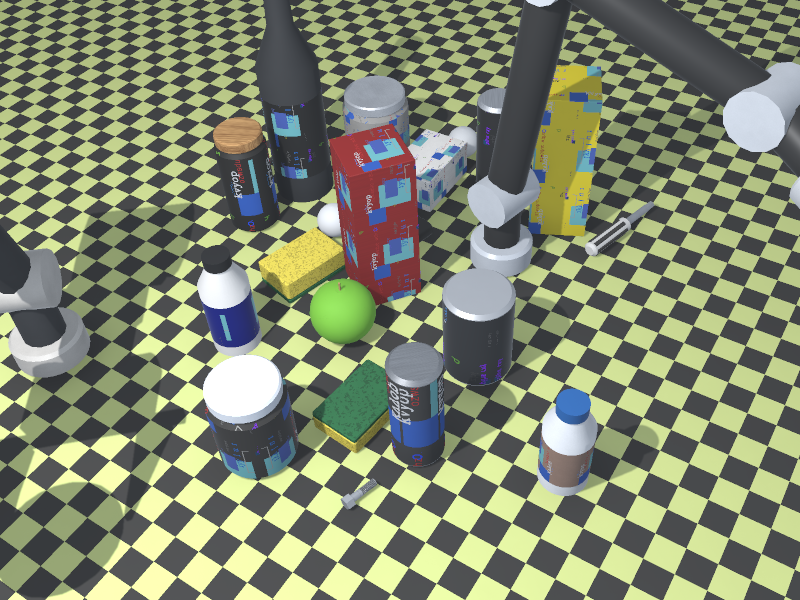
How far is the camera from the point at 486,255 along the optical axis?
1.027 metres

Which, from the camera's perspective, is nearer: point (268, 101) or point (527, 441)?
point (527, 441)

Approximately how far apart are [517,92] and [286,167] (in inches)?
14.66

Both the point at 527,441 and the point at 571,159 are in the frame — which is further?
the point at 571,159

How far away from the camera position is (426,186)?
43.61 inches

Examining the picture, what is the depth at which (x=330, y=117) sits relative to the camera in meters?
1.297

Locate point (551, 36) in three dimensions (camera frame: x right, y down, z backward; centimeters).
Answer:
(13.9, -24.2, -80.5)

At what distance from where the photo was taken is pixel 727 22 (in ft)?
4.696

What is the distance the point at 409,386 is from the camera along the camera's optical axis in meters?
0.774

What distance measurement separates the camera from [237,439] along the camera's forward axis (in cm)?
81.4

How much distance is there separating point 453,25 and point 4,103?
2.394 ft

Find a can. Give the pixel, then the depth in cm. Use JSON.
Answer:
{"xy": [416, 403], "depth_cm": 79.0}

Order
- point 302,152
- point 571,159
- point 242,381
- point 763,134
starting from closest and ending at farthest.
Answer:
point 763,134, point 242,381, point 571,159, point 302,152

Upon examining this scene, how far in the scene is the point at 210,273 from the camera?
90.9 centimetres

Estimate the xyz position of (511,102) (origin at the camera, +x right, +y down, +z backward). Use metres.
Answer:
(0.111, -0.197, -0.875)

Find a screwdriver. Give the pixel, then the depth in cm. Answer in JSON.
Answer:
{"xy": [614, 231], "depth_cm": 106.6}

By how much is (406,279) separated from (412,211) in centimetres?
9.9

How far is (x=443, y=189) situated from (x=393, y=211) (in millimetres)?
228

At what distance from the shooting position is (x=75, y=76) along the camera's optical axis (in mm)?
1411
